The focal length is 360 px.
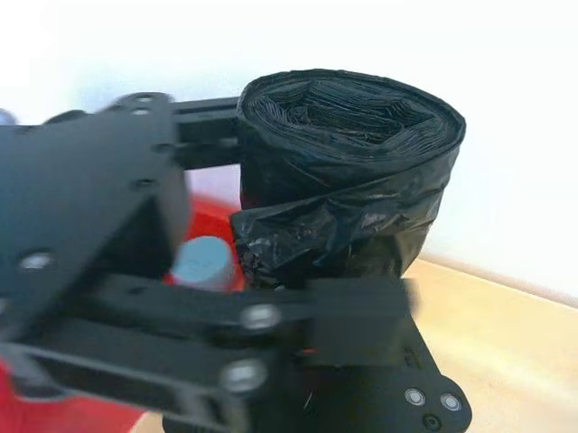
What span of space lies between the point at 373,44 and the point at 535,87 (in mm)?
83

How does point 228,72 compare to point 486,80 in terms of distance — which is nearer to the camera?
point 486,80

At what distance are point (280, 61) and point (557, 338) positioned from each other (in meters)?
0.26

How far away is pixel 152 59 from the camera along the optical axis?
311 millimetres

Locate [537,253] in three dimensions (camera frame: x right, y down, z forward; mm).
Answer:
(158, 23, 225)

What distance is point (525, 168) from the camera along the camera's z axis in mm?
196

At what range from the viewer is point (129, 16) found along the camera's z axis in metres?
0.29

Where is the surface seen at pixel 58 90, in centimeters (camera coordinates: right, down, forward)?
(-28.8, -15.6, 43.5)

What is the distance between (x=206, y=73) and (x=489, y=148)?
21.3 cm

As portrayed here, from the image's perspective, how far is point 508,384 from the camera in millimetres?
245

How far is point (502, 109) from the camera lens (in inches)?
7.15

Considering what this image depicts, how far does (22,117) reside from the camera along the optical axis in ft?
1.76

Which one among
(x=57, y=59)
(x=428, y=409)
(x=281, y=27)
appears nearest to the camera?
(x=428, y=409)

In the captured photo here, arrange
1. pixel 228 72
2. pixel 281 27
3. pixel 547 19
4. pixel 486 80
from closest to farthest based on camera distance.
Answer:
1. pixel 547 19
2. pixel 486 80
3. pixel 281 27
4. pixel 228 72

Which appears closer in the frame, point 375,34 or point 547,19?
point 547,19

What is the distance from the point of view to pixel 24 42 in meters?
0.41

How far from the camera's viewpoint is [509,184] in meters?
0.21

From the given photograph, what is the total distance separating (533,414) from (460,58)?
0.23m

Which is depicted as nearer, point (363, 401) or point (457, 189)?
point (363, 401)

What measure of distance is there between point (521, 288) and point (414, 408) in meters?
0.20

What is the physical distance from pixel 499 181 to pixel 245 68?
0.612 feet

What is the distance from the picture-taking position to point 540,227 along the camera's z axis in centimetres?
21.4

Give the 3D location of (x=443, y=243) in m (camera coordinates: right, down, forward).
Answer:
(0.112, 0.019, 0.258)
